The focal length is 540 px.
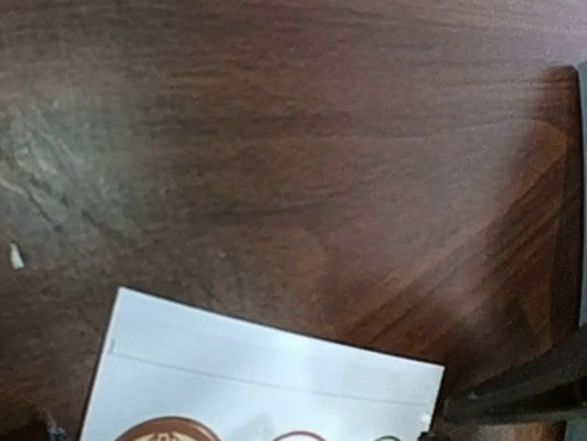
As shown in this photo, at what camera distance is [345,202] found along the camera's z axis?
144 millimetres

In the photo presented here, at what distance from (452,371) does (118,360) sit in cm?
11.8

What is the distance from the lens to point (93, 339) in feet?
0.330

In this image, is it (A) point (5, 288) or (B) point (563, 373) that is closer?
(A) point (5, 288)

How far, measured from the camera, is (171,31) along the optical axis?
0.368 feet

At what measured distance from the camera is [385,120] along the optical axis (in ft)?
0.509

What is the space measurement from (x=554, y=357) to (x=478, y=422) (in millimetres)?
36

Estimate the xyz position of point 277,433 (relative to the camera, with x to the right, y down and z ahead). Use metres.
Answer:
(-0.003, 0.054, 0.129)

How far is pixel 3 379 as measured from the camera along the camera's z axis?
89 millimetres

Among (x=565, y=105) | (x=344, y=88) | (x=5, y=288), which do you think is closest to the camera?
(x=5, y=288)

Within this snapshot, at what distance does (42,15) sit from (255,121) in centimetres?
5.5

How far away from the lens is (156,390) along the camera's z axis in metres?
0.109

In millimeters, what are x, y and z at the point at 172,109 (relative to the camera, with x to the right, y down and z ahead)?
(-26, -24, 112)

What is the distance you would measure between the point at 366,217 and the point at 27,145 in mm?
92

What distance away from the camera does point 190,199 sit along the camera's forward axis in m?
0.115

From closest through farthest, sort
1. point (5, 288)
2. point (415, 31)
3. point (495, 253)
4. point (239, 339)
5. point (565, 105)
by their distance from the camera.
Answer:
1. point (5, 288)
2. point (239, 339)
3. point (415, 31)
4. point (495, 253)
5. point (565, 105)

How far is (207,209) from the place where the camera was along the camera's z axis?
4.63 inches

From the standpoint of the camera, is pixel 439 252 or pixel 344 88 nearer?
pixel 344 88

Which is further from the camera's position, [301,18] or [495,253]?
[495,253]

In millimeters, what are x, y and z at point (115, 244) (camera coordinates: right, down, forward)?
(-36, 5, 104)

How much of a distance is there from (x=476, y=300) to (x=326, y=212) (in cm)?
7.9

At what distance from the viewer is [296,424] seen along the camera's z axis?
0.133 meters

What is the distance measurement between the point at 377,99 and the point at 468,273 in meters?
0.071
